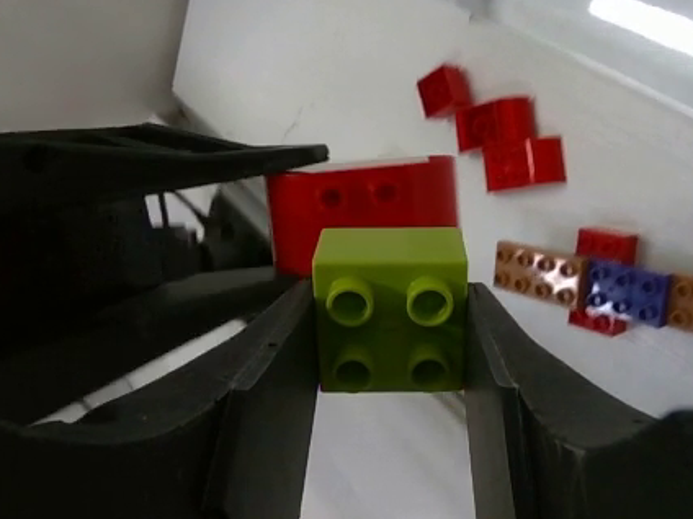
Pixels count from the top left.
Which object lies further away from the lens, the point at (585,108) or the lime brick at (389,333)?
The point at (585,108) is the farther one.
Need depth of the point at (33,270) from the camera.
About 20.2 cm from the camera.
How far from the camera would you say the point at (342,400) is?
Estimated at 61.8 cm.
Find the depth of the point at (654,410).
It's roughly 38.3 cm from the lens.
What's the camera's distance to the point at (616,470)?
Its depth is about 4.3 cm.
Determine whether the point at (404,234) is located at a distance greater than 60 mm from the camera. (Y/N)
Y.
